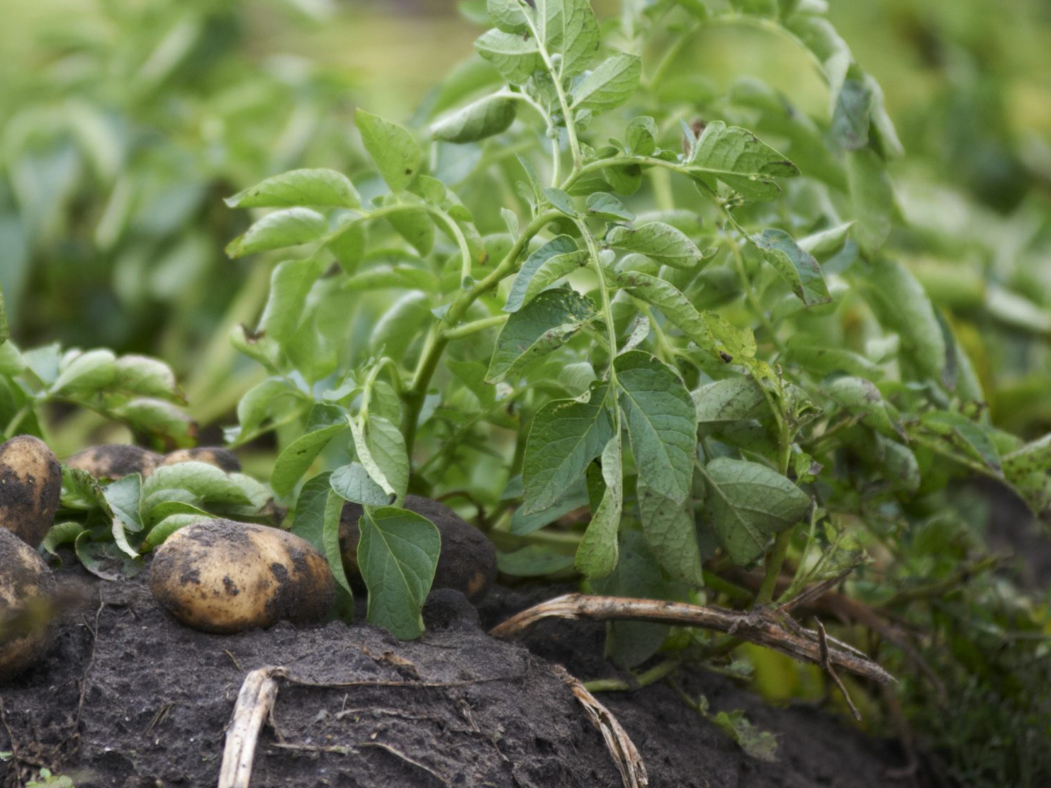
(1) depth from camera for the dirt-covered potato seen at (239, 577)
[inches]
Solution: 26.7 inches
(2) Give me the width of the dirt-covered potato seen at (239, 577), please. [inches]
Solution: 1.8 inches
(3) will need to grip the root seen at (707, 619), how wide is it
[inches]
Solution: 0.4 inches
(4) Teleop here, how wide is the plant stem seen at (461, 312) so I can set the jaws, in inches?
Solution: 0.3 inches
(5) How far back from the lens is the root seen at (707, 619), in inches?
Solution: 27.0 inches
